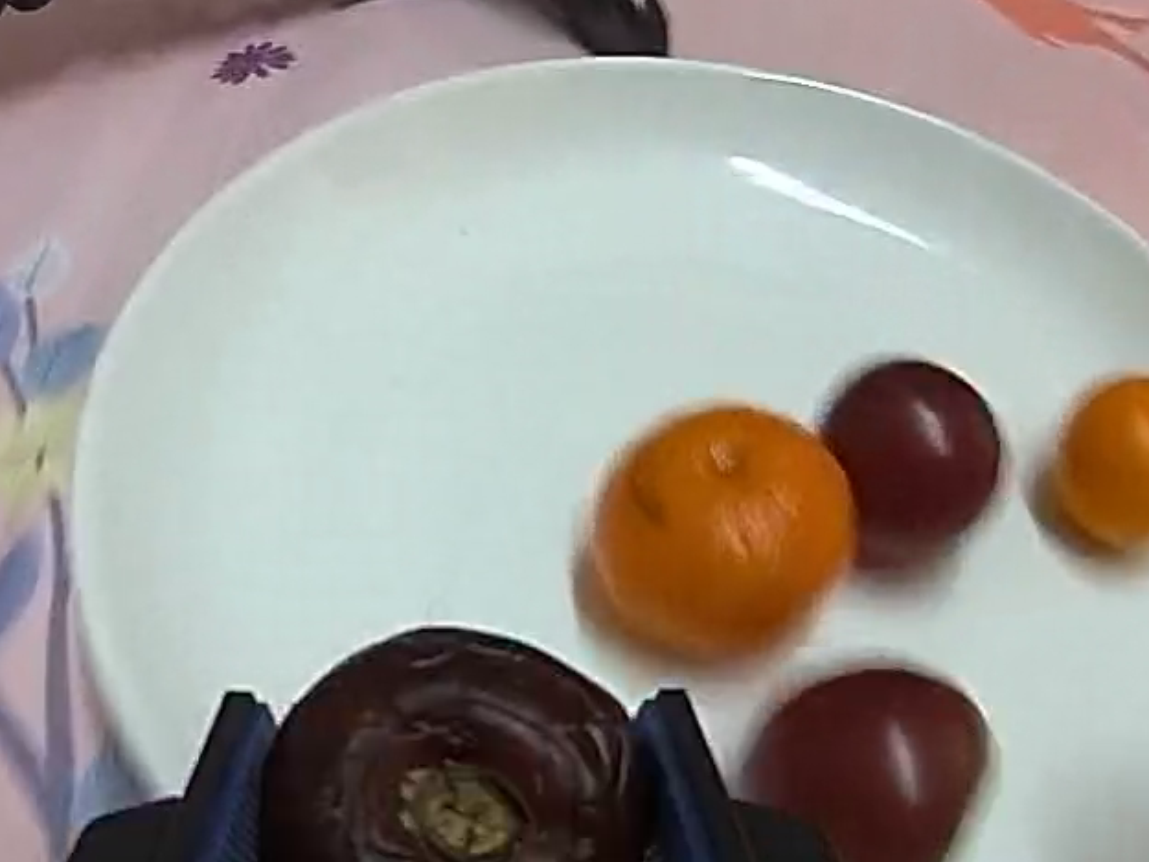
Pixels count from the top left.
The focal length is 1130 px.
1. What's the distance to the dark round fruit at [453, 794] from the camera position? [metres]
around 0.11 metres
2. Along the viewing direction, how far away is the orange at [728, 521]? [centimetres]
around 18 centimetres
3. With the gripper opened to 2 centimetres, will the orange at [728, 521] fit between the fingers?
no
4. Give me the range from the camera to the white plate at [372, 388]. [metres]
around 0.24 metres
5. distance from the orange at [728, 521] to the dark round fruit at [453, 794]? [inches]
around 3 inches
